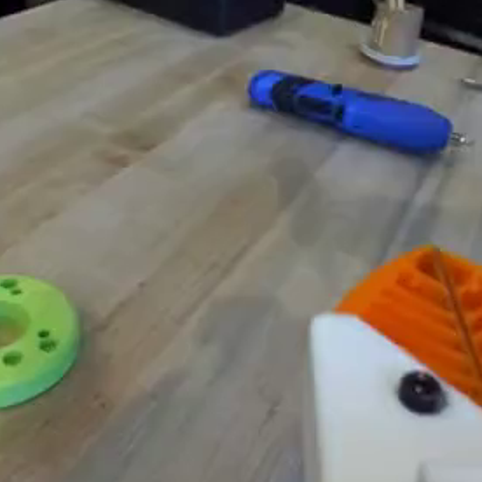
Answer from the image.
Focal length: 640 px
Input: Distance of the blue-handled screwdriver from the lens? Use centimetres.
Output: 61.2
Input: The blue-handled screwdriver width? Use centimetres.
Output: 4.4
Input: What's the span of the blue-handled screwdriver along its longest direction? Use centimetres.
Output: 20.9
